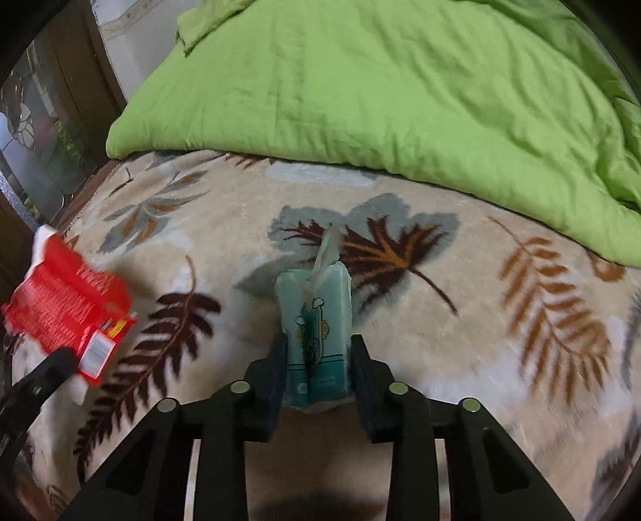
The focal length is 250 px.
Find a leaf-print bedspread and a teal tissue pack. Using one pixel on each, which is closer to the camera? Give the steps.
Leaf-print bedspread: at (472, 299), depth ≈ 14.3 cm
Teal tissue pack: at (315, 299), depth ≈ 11.8 cm
Comparison: 11.8 < 14.3
Answer: teal tissue pack
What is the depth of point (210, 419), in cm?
6.0
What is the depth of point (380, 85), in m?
0.194
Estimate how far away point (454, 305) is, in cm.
14.3
